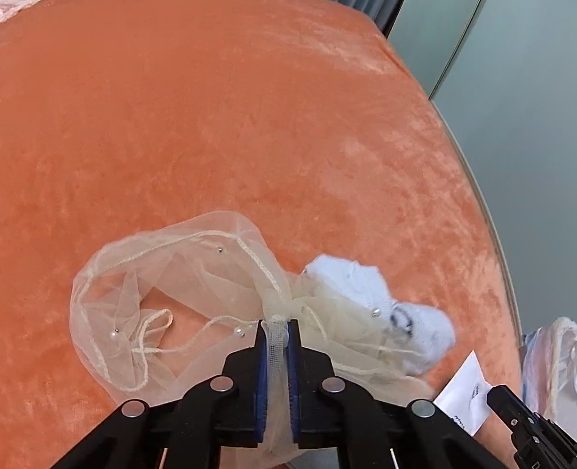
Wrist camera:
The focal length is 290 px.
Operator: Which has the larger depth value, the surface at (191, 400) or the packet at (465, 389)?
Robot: The packet at (465, 389) is further away.
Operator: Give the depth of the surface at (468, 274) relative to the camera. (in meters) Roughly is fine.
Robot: I'd estimate 0.28 m.
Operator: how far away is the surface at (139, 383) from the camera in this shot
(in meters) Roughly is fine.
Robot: The camera is 0.12 m from the surface at (139, 383).
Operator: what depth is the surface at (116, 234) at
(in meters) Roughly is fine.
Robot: 0.19 m or so.
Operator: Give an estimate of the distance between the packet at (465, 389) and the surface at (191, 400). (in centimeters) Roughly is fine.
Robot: Roughly 22 cm in a straight line.
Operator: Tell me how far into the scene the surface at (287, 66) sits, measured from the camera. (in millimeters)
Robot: 411 mm.
